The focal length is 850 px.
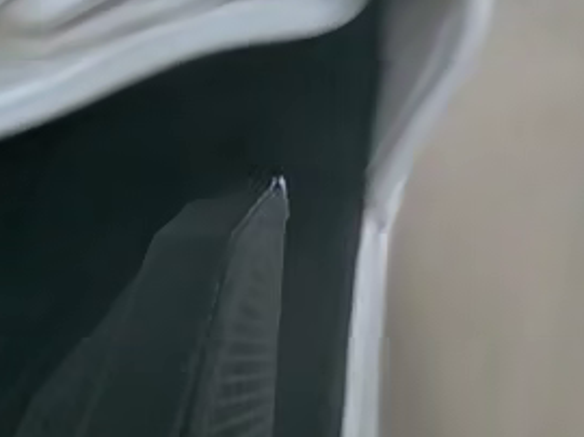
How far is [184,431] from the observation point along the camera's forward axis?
6.1 centimetres

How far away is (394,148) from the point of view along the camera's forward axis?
0.151 m

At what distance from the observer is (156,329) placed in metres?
0.069

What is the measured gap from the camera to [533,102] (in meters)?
0.179

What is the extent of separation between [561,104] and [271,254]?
109mm

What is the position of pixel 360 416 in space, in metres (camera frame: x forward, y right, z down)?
(0.133, 0.011, 0.031)

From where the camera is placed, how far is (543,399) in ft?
0.444

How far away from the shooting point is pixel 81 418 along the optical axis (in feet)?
0.209

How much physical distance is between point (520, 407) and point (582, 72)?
8.8cm

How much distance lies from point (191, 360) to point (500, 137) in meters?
0.120

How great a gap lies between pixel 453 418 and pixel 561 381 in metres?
0.020

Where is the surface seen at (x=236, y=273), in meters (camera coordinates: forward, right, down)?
(0.075, -0.005, 0.005)

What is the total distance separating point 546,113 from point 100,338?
5.23 inches

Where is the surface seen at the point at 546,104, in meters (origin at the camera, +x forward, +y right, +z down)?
(0.179, 0.056, -0.025)

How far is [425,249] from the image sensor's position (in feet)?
0.500

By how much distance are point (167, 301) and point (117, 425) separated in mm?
12

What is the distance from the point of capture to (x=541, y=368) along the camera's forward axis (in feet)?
0.455

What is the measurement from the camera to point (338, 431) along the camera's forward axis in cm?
12.9
